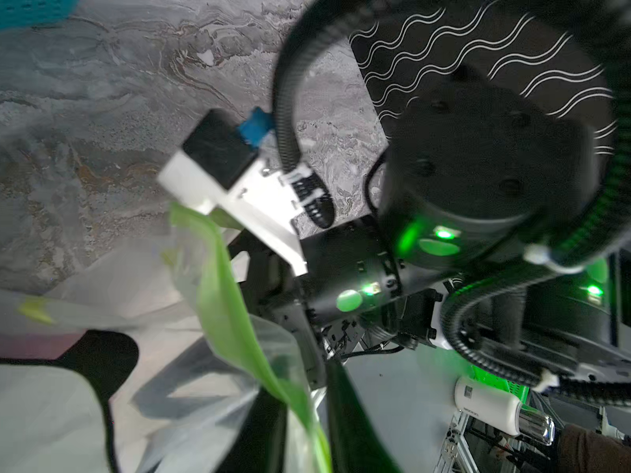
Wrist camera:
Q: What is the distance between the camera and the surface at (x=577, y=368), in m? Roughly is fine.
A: around 0.15 metres
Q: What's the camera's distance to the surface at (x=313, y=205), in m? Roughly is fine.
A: around 0.14 metres
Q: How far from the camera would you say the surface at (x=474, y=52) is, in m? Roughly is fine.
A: around 0.44 metres
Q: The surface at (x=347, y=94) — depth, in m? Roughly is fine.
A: around 0.49 metres
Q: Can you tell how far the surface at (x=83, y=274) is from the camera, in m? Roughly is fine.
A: around 0.26 metres
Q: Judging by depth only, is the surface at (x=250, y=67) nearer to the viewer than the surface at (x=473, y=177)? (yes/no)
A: no
